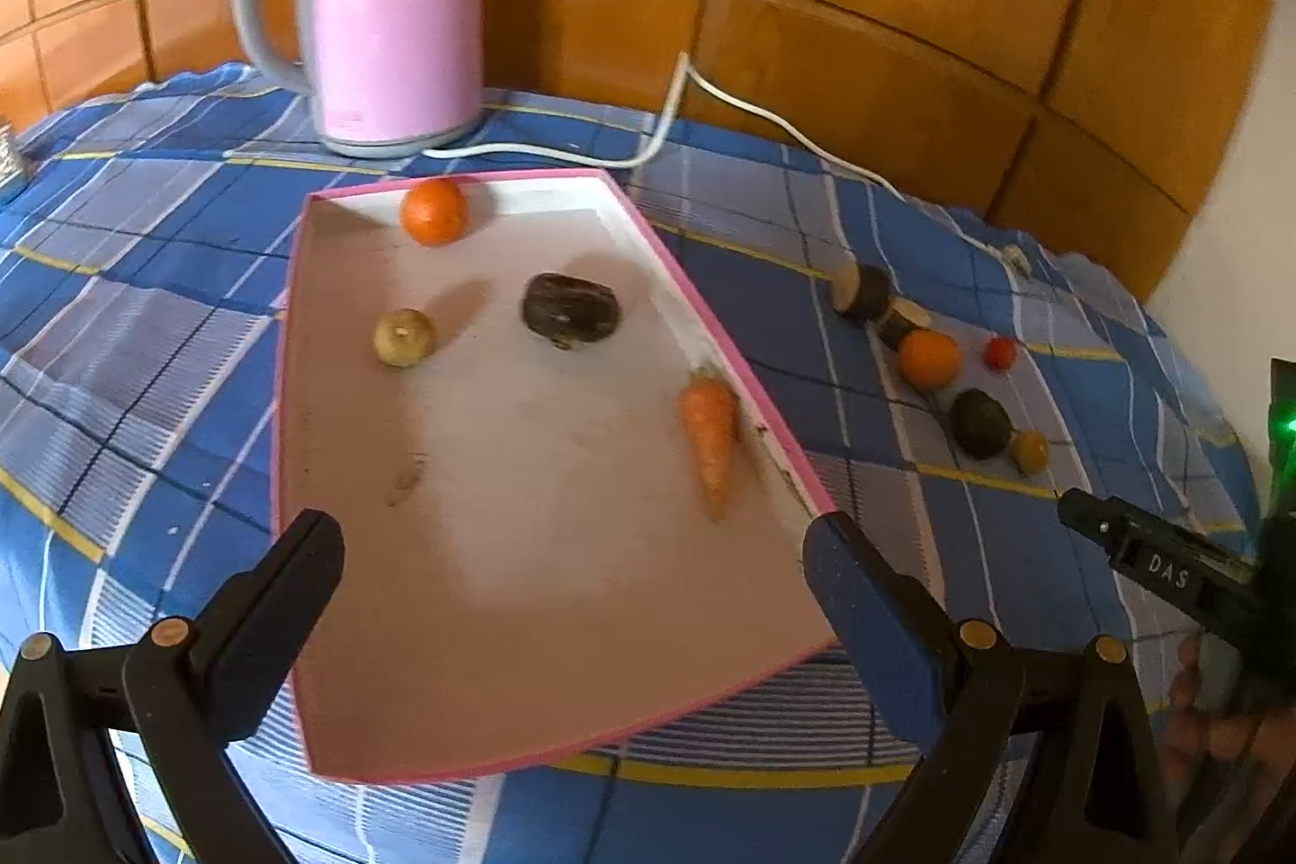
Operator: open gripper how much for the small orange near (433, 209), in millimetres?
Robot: 38
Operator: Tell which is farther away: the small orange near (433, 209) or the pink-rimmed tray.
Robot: small orange
